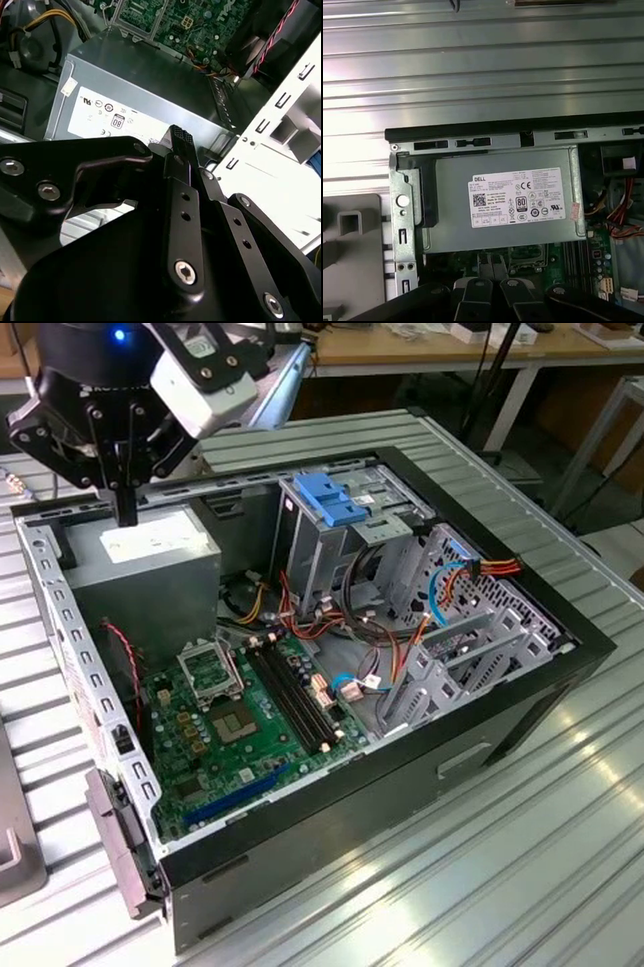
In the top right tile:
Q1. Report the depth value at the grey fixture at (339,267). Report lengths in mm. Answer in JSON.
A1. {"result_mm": 349}

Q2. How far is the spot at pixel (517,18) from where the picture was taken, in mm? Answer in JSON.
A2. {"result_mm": 395}

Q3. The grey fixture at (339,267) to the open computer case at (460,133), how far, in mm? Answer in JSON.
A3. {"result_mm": 282}

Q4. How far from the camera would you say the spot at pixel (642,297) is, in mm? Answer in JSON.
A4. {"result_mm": 363}

